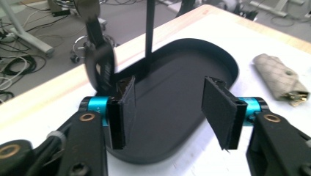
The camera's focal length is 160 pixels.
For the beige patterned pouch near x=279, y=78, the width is 5.8cm.
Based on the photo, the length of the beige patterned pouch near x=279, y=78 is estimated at 11.7cm.
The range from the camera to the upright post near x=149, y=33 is 24.7cm.
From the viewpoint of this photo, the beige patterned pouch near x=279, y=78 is 29.7cm away.
